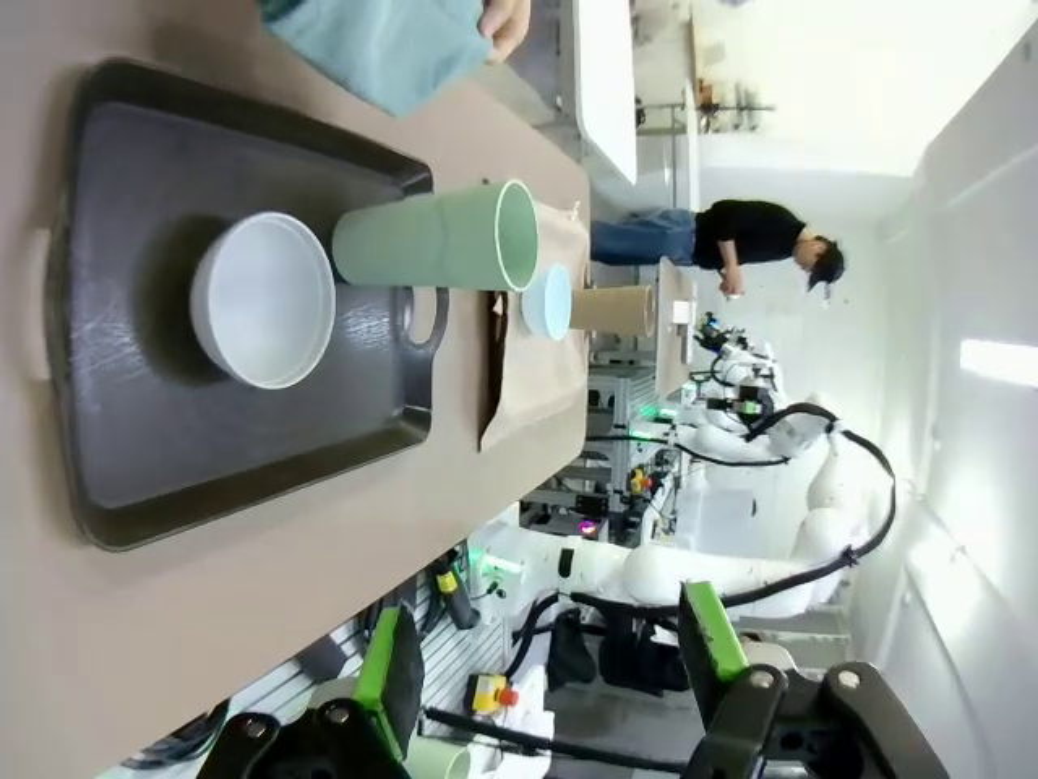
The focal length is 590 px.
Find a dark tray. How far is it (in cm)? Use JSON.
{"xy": [174, 445], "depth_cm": 37.4}
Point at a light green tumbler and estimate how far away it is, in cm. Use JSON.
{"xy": [466, 239], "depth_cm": 45.4}
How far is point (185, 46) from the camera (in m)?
0.32
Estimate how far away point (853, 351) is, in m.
4.99
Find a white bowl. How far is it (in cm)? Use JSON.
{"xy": [265, 284], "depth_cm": 41.3}
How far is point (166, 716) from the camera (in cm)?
36.3
